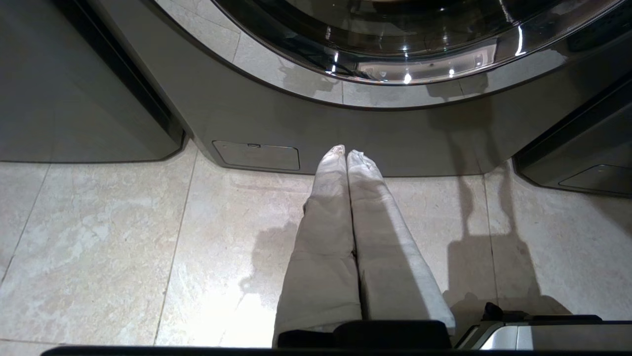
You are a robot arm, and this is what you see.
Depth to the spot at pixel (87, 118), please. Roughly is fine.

About 58cm

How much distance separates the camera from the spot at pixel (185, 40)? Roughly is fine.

About 37cm

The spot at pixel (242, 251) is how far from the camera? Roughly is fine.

About 70cm

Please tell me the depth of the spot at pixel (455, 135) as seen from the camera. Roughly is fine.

About 56cm

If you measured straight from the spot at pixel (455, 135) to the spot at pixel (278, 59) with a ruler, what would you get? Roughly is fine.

About 34cm

